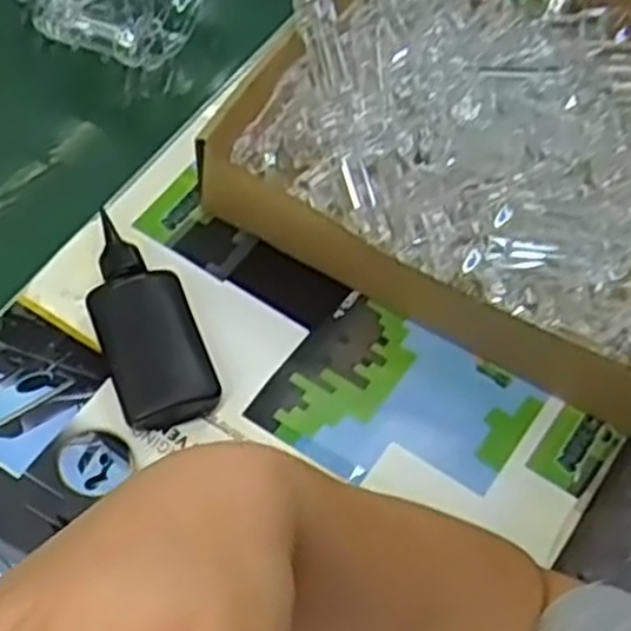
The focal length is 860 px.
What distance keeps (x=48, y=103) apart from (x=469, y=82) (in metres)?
0.32

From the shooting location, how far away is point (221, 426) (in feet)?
1.57

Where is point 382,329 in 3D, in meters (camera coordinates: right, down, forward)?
(0.038, 0.010, 0.533)

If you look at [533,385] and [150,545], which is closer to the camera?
[150,545]

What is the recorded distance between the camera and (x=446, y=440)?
49.1cm

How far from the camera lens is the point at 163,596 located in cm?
16.0

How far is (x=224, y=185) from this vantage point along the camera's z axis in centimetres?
53.3

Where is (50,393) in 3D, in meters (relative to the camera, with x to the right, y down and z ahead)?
(-0.151, 0.043, 0.476)

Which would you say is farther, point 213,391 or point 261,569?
point 213,391

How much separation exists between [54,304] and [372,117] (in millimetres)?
219

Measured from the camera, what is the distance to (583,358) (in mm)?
477

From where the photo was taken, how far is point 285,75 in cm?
57.9

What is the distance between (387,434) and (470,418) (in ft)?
0.17

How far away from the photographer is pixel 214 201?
0.54 metres

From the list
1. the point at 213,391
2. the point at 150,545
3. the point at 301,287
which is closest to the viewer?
the point at 150,545

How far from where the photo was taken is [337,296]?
0.54 metres

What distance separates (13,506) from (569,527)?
298mm

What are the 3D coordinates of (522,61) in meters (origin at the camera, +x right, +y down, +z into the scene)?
(0.115, -0.141, 0.559)

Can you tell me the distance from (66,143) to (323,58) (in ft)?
0.70

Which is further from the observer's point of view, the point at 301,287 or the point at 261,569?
the point at 301,287

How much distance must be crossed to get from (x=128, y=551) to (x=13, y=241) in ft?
1.82

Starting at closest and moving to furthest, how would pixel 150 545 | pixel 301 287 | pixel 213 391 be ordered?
pixel 150 545 < pixel 213 391 < pixel 301 287

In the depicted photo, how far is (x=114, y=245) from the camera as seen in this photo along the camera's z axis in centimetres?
52.0
